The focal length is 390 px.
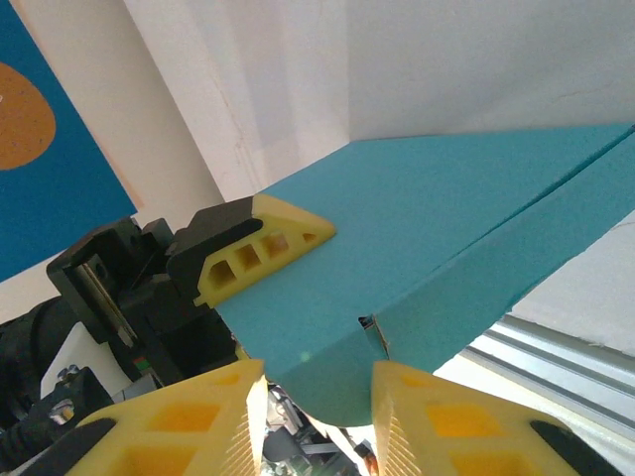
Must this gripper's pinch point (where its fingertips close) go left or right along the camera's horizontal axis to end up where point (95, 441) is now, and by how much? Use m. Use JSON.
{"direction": "left", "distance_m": 0.034}

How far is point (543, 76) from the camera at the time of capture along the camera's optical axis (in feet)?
0.558

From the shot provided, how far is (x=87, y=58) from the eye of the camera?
62.2 cm

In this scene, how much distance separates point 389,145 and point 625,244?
13.7 cm

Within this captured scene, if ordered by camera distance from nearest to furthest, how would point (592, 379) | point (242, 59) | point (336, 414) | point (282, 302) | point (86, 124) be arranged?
point (336, 414), point (282, 302), point (592, 379), point (242, 59), point (86, 124)

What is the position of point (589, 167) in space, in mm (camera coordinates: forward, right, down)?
(132, 94, -24)

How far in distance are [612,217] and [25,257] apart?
29.48 inches

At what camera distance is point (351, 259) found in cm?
13.8

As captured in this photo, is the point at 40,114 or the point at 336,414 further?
the point at 40,114

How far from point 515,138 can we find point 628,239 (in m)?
0.070

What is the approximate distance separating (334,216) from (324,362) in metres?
0.092

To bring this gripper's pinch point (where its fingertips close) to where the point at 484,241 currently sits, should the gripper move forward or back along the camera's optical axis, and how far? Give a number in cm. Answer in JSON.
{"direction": "forward", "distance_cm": 2.2}

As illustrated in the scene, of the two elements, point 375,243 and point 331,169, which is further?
point 331,169

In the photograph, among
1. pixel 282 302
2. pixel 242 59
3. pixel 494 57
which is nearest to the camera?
pixel 282 302

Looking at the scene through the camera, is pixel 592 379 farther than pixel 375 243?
Yes

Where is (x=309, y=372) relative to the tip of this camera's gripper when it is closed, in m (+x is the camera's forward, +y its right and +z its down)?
(0.004, -0.003, 0.000)

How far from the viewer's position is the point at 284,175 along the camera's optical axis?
0.437m

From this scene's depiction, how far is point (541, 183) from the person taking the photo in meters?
0.131

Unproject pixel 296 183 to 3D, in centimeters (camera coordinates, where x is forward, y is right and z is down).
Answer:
(26.3, -1.3, -3.6)

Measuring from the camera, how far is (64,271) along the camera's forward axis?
0.132m

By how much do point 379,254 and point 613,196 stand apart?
86 millimetres

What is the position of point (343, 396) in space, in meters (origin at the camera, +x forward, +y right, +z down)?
(0.102, 0.007, 0.041)

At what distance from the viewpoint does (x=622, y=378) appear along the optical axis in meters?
0.219

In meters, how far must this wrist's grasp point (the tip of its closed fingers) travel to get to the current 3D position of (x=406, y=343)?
0.029

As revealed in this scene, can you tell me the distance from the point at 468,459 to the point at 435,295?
55mm

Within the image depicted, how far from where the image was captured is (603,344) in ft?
0.713

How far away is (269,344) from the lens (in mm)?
111
